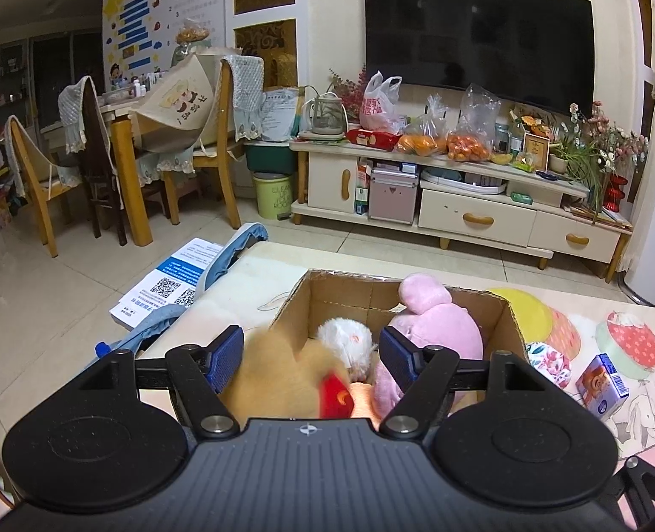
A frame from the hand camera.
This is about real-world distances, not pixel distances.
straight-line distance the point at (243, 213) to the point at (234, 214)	6.0in
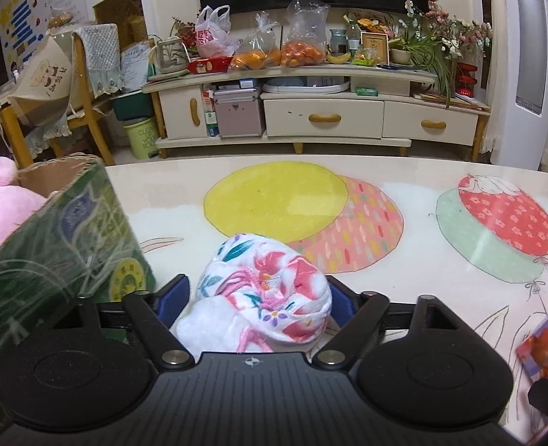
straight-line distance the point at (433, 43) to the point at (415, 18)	6.7in
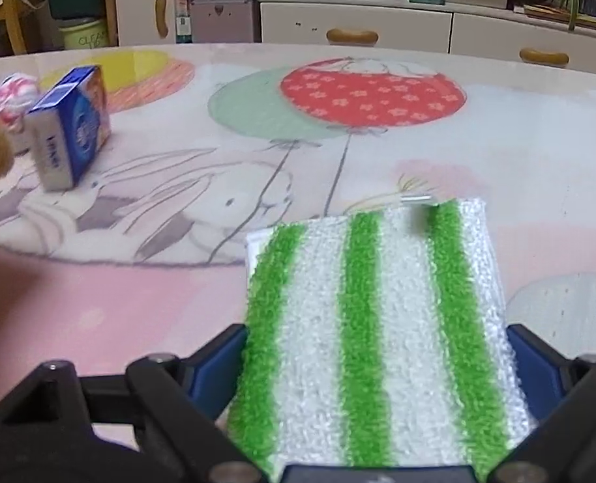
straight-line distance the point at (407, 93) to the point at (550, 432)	12.0in
